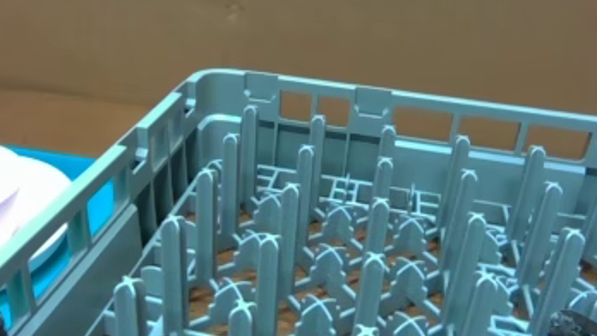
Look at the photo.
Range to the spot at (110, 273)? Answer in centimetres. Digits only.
33.4

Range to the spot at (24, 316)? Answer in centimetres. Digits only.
25.5

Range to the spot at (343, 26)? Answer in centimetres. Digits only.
57.2

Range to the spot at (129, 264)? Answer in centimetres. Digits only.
35.9

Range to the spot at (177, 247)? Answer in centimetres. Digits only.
30.2

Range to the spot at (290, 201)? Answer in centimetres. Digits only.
34.7

